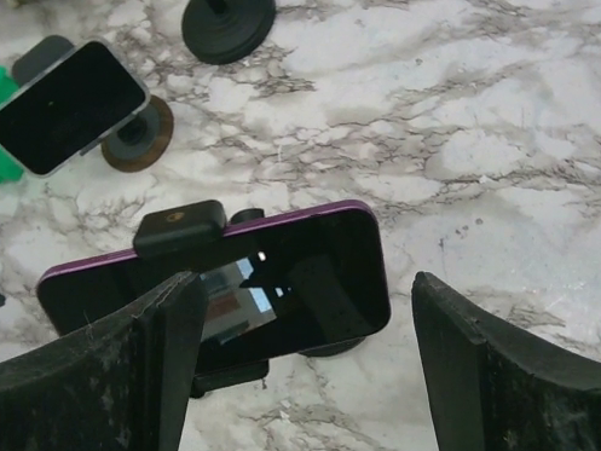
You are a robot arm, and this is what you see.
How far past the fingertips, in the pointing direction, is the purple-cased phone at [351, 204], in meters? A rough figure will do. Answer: 0.05 m.
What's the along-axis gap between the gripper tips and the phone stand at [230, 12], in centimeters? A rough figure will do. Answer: 42 cm.
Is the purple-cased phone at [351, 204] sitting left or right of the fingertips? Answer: Right.
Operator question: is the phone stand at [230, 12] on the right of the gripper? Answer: Nope.
